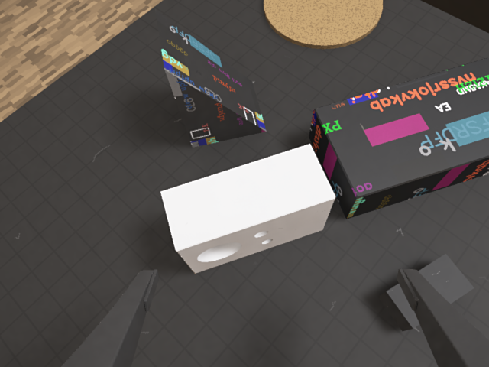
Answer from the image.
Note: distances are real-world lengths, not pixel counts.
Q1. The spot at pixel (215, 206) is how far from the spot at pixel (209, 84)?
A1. around 84 millimetres

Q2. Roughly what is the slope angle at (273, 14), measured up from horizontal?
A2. around 0°

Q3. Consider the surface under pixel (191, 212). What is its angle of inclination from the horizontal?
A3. around 0°

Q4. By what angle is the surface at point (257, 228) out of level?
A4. around 87°

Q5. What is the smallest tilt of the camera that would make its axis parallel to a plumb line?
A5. around 26°

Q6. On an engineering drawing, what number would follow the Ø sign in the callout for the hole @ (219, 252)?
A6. around 26 millimetres

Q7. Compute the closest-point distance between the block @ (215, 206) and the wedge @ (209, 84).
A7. around 48 millimetres

